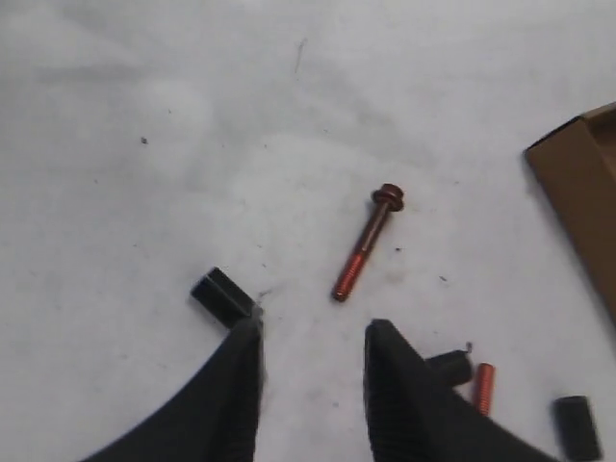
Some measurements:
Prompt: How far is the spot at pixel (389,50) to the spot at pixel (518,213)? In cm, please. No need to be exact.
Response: About 13 cm.

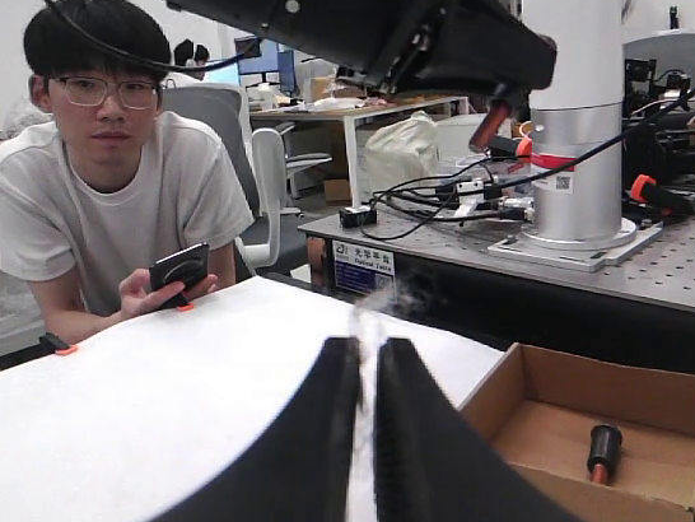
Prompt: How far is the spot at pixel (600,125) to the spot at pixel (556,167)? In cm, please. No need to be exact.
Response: About 6 cm.

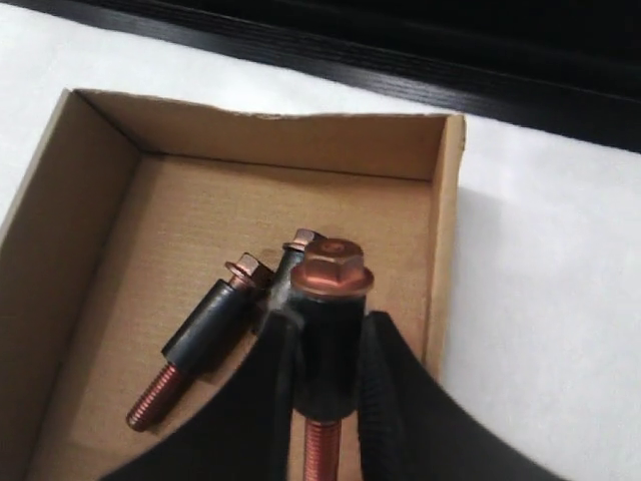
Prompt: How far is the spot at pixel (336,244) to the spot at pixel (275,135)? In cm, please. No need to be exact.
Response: About 10 cm.

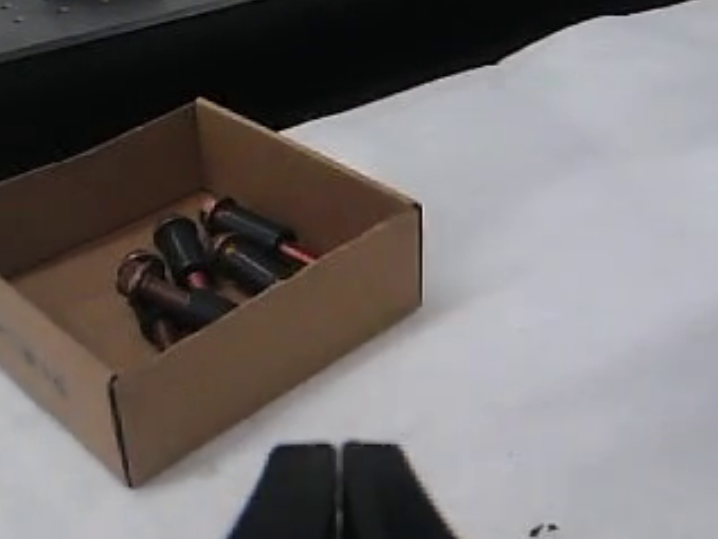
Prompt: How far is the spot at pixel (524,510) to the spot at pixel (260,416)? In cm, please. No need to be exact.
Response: About 10 cm.

